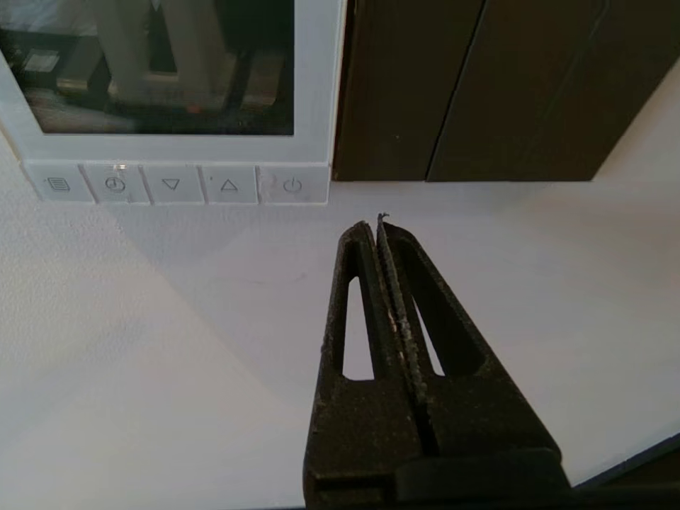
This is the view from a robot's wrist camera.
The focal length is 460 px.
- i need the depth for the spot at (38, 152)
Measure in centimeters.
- Depth: 11.5 cm.
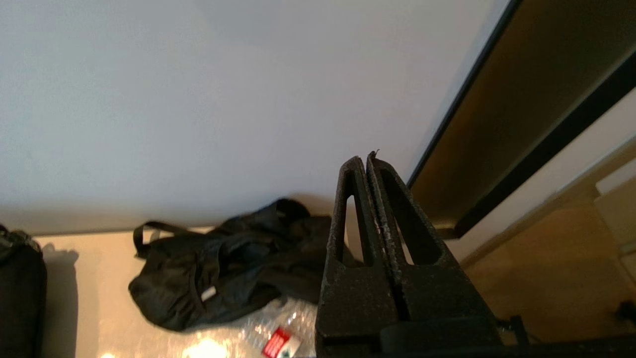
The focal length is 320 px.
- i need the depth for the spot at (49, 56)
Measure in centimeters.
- Depth: 39.3 cm.
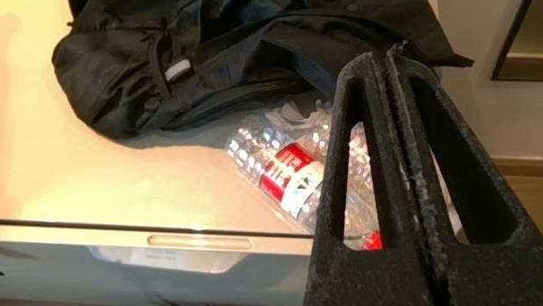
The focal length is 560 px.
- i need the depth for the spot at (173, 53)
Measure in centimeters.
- Depth: 67.2 cm.
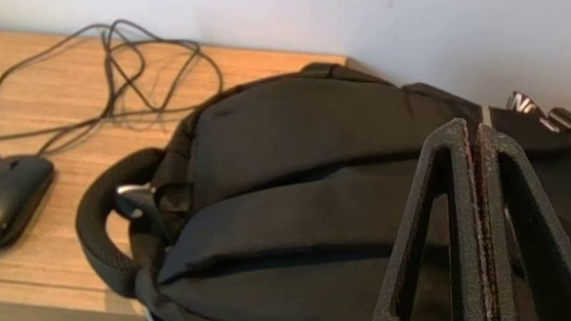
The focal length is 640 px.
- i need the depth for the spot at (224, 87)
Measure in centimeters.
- Depth: 79.8 cm.
